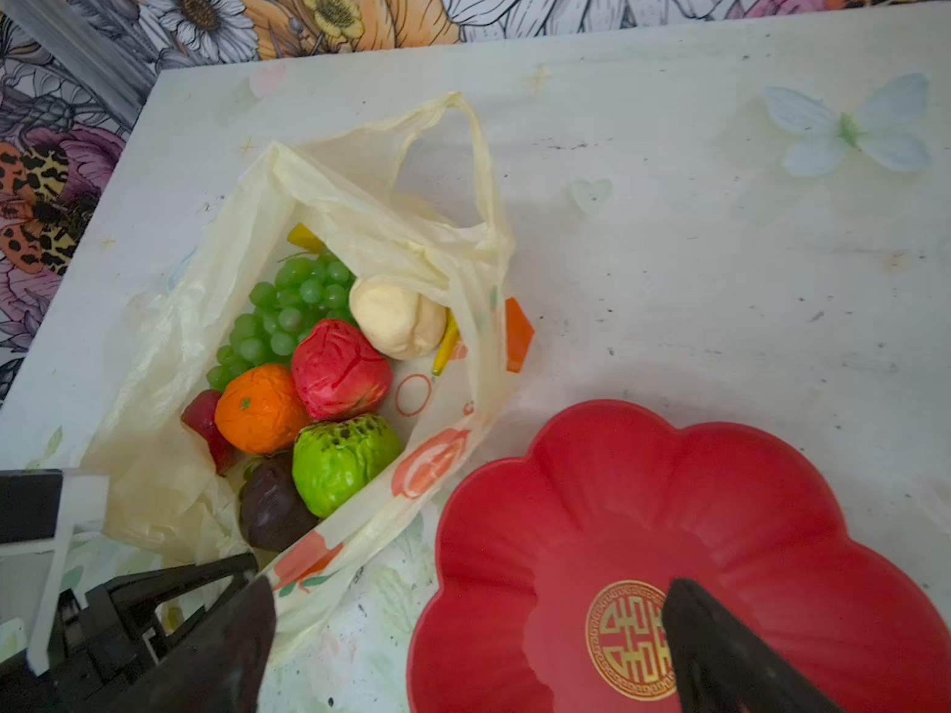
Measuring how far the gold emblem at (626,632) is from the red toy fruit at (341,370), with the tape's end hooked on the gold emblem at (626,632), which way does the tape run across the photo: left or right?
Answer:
left
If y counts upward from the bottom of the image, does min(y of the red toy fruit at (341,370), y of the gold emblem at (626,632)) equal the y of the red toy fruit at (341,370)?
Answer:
no
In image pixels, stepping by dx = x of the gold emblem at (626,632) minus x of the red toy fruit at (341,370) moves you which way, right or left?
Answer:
right
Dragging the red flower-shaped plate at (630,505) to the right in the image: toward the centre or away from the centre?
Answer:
away from the centre
